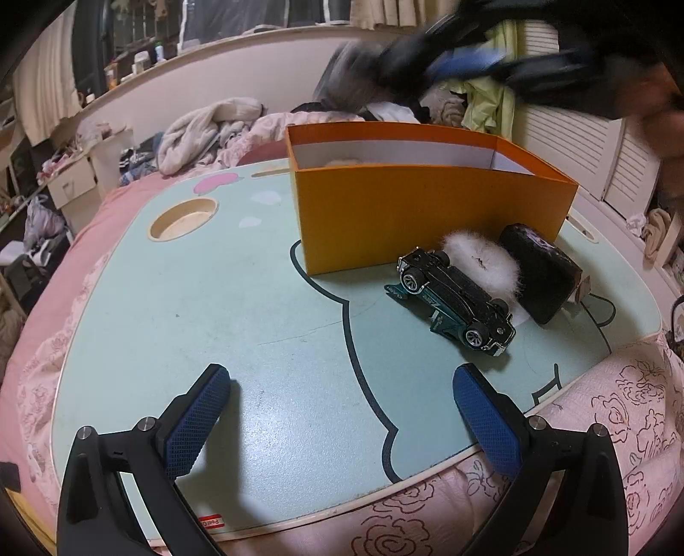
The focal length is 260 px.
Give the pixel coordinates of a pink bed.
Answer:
[619,406]

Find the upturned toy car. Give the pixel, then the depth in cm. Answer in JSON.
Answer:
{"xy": [455, 301], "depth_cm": 11.2}

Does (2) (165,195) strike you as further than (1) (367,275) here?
Yes

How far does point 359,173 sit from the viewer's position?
119 millimetres

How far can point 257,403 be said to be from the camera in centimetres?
10.6

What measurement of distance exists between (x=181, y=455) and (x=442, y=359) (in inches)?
4.69

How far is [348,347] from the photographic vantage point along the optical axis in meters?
0.127

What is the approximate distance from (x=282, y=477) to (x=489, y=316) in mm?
113

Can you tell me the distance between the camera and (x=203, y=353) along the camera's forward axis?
0.401 ft

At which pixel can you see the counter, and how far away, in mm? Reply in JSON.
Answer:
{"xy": [213, 299], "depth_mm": 148}

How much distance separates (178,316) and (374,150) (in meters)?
0.217

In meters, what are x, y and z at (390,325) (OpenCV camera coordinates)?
(0.025, 0.018, 0.136)

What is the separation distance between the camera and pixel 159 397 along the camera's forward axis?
0.102 metres

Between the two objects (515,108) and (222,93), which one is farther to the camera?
(222,93)

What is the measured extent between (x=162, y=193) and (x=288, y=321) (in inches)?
11.19

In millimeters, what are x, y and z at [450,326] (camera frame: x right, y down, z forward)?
(54, 17, 122)

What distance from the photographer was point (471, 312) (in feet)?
0.360

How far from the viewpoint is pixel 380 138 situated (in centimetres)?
21.8

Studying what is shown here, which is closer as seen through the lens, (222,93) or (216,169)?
(216,169)

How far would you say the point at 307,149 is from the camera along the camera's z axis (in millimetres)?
209
